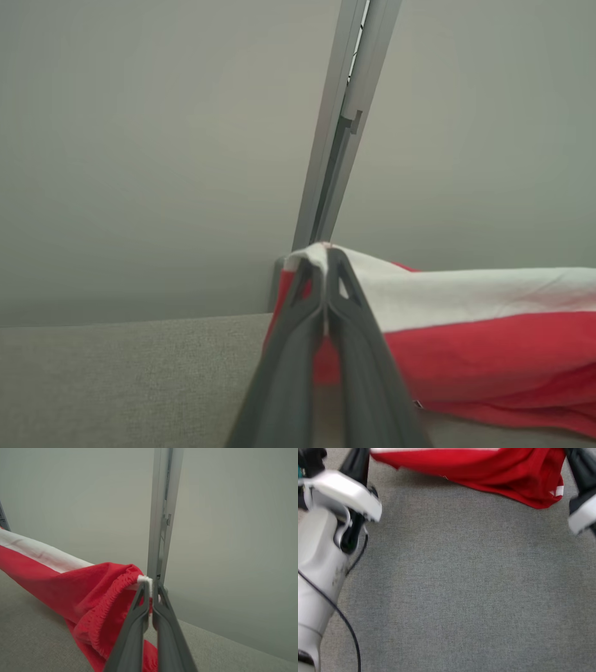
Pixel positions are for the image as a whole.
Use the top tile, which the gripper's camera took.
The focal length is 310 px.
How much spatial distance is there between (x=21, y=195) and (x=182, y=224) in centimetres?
20.8

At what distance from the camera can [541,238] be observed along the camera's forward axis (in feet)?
2.139

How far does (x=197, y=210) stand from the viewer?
1.645 ft

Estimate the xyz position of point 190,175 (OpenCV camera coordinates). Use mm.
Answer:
(-153, -69, 470)

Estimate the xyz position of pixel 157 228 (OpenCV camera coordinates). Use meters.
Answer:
(-0.216, 0.008, 0.509)

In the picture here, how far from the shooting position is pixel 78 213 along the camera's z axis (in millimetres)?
475

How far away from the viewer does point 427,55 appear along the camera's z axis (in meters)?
0.431

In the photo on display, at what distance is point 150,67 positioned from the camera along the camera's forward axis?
1.282ft

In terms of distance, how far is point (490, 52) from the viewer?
1.425ft

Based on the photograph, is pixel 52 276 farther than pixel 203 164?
Yes

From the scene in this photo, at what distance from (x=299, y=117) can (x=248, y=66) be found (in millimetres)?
90

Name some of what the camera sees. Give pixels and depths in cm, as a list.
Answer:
- wall [112, 152]: 43.8 cm

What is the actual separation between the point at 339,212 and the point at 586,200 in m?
0.551

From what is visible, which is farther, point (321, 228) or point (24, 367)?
point (321, 228)

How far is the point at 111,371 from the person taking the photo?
224mm

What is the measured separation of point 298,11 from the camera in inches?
14.94

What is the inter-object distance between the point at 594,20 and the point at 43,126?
2.558 feet

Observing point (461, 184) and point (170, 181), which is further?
point (461, 184)
